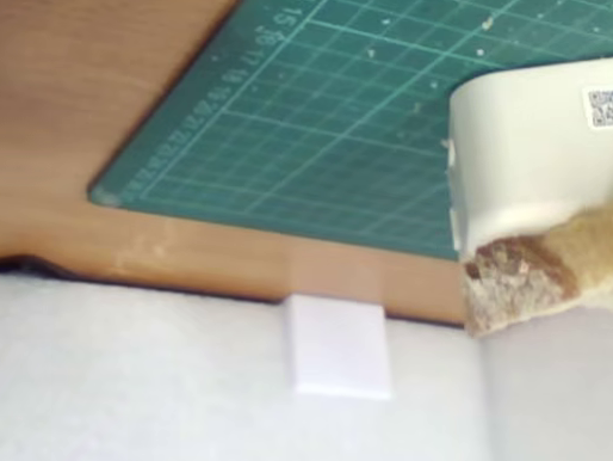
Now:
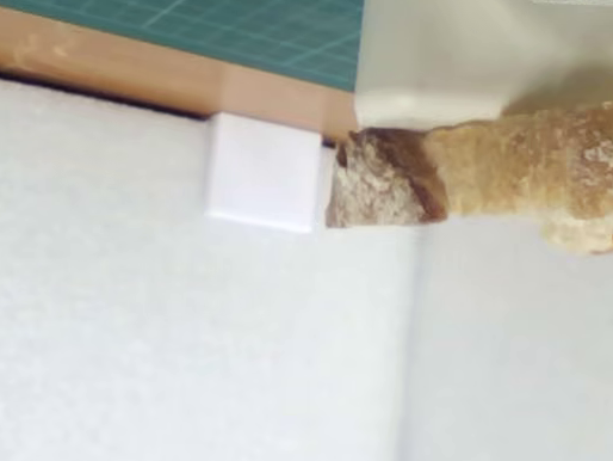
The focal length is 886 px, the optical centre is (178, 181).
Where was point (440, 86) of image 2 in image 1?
[538, 198]
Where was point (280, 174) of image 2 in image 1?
[352, 345]
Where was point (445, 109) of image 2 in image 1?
[546, 214]
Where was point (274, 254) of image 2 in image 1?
[362, 423]
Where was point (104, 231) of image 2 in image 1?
[206, 415]
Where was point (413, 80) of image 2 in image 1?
[515, 197]
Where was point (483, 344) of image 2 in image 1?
out of view
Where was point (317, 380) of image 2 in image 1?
out of view
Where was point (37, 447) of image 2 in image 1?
out of view
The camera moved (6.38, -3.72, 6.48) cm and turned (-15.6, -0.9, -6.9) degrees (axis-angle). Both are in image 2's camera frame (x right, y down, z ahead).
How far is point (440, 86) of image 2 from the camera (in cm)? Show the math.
Same point in image 1: (538, 198)
Lens distortion: small
Corrected for the turn = (538, 198) rotated by (15.6, 0.9, 6.9) degrees = (574, -2)
Parallax in x = 574 - 440 = 134 px
Pixels from centre = 574 - 178 = 396 px
Depth = (focal length × move right - pixels from centre × move ahead) / parallax = (886 × 6.38 - 396 × 6.48) / 134 = (5652.68 - 2566.08) / 134 = 3086.6 / 134 = 23.0 cm
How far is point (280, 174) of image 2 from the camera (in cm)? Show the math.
Same point in image 1: (352, 345)
Lens distortion: small
Corrected for the turn = (352, 345) rotated by (15.6, 0.9, 6.9) degrees = (357, 123)
Parallax in x = 357 - 280 = 77 px
Pixels from centre = 357 - 178 = 179 px
Depth = (focal length × move right - pixels from centre × move ahead) / parallax = (886 × 6.38 - 179 × 6.48) / 77 = (5652.68 - 1159.92) / 77 = 4492.76 / 77 = 58.3 cm
